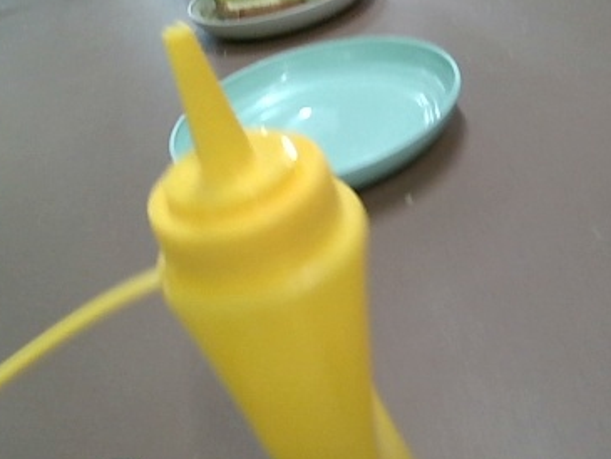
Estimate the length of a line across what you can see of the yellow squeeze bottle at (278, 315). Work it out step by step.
True span ~ 3.6 cm
Edges: (193, 336), (366, 295)
Apparent span = sqrt((366 - 193)**2 + (336 - 295)**2) = 178 px
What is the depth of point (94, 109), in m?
0.57
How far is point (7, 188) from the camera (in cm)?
48.5
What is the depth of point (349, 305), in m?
0.13
